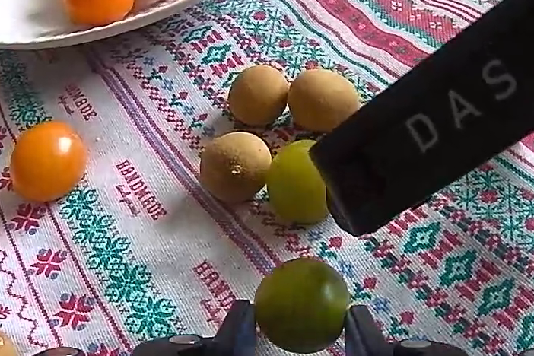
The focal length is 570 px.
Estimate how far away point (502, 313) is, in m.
0.17
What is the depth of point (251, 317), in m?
0.13
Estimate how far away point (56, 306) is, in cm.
19.5
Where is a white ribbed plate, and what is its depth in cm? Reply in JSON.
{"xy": [4, 3], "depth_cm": 29.3}
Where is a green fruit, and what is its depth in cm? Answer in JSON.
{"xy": [300, 305], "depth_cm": 13.9}
